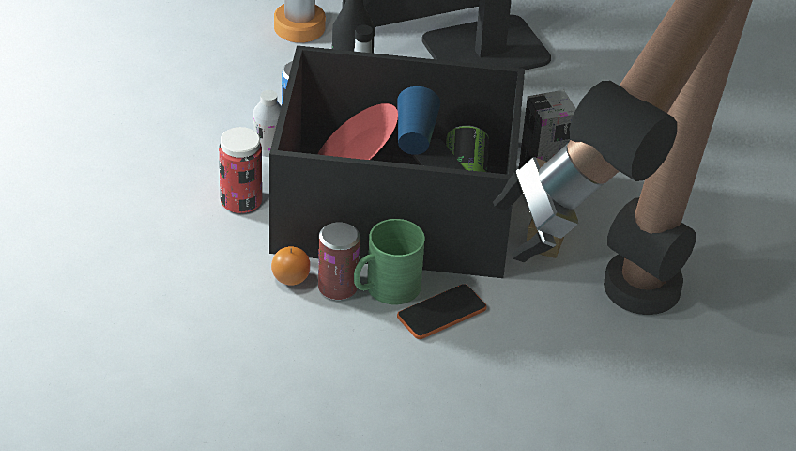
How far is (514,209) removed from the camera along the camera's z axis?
123.64 inches

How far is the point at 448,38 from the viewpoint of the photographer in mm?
3492

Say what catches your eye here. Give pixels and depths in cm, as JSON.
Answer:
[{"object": "phone", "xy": [441, 311], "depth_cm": 292.9}, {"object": "mug", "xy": [393, 262], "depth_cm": 288.3}]

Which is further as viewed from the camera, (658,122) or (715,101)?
(715,101)

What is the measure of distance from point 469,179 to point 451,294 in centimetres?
21.1

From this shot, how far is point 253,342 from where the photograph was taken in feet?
9.410

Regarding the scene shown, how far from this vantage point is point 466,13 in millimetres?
3576

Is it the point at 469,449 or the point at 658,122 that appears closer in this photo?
the point at 658,122

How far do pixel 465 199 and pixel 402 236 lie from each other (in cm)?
13.5

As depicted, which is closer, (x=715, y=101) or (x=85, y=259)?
(x=715, y=101)

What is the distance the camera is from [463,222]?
9.618 feet

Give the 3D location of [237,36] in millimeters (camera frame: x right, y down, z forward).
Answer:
(-316, -371, 3483)

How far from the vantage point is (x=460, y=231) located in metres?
2.946

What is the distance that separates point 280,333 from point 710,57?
0.814 m

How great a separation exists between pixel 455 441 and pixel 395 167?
1.495 feet

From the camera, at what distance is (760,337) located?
2.930 meters

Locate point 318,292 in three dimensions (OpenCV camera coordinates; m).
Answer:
(-0.132, 0.112, 2.960)

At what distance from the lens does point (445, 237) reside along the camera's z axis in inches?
116.46
